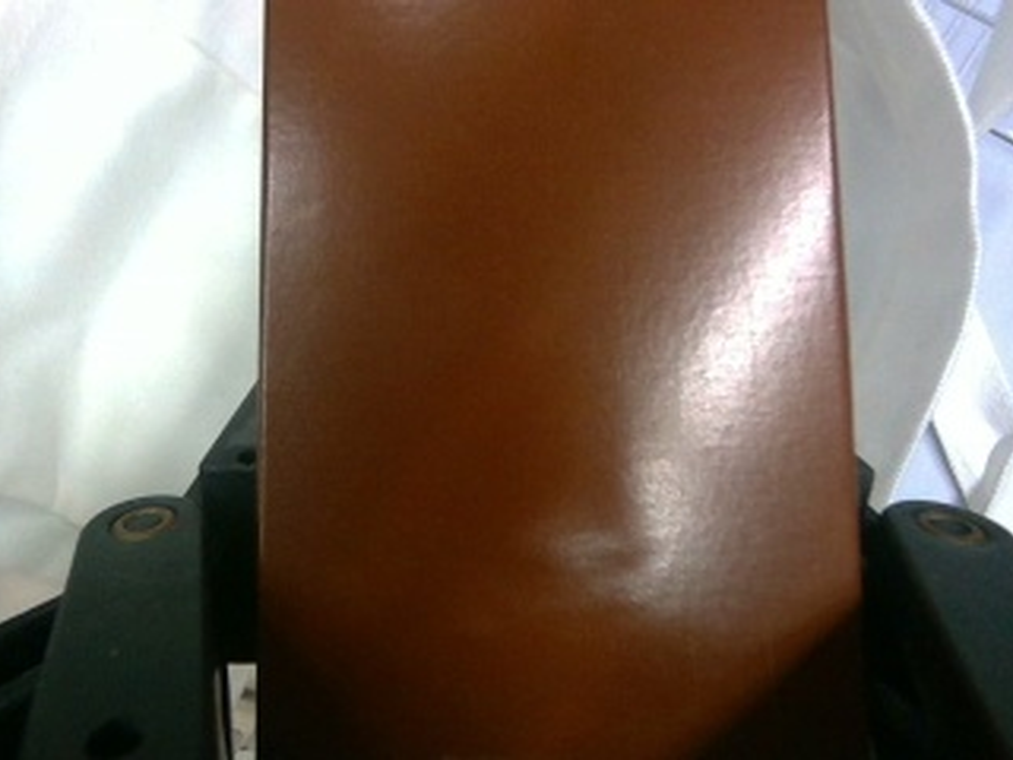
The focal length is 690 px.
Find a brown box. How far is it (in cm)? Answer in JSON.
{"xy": [552, 365], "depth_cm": 6.9}
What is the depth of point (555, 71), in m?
0.07
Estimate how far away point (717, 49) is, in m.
0.07
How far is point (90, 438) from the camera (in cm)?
22.0
